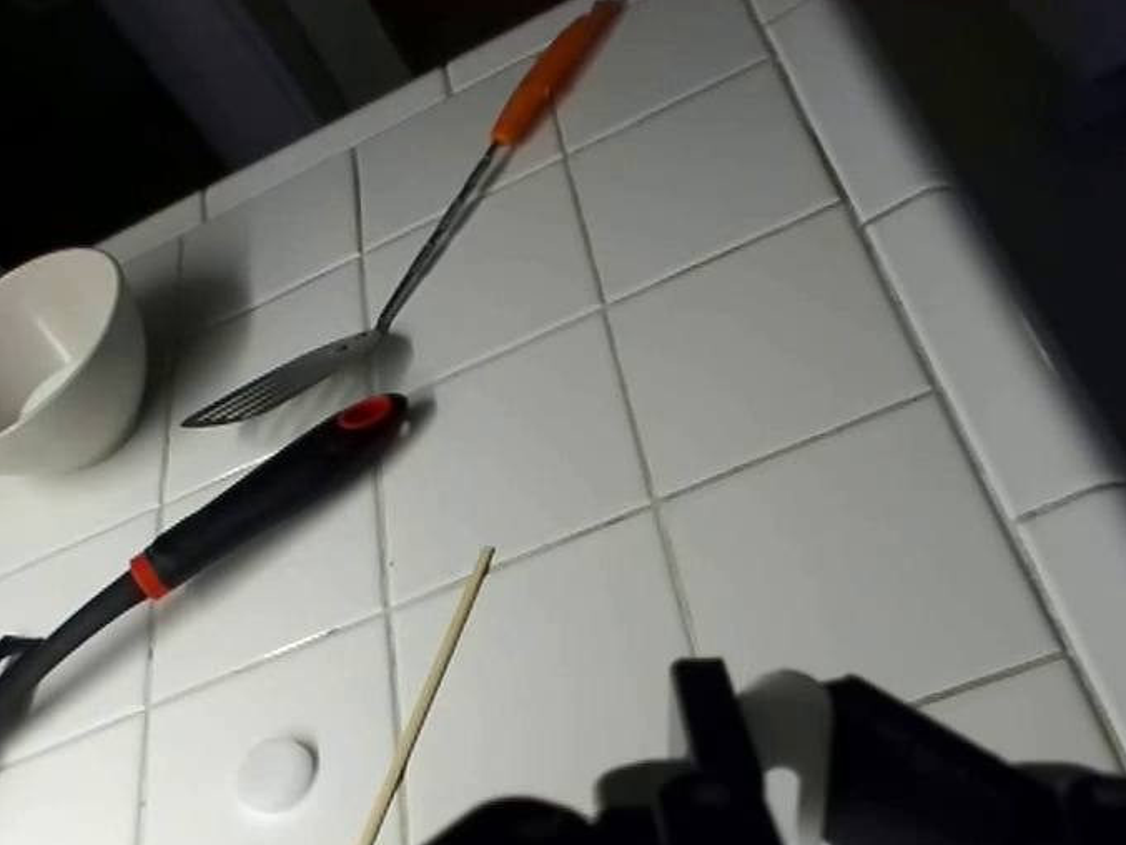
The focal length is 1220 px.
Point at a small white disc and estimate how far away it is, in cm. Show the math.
Location: (276, 775)
Endpoints: (258, 812), (295, 737)
Size in pixels = sqrt((295 - 258)**2 + (812 - 737)**2) = 84 px
Actual size ~ 3.0 cm
Distance from the camera = focal length * actual size / size in pixels = 1220 * 3.0 / 84 = 43.6 cm
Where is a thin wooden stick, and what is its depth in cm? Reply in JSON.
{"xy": [421, 712], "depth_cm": 43.3}
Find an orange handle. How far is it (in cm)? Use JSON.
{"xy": [548, 82], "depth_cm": 60.8}
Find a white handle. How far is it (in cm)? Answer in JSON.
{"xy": [787, 712], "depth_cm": 14.8}
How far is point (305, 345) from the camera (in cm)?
58.8
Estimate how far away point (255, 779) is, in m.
0.448
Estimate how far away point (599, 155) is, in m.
0.567
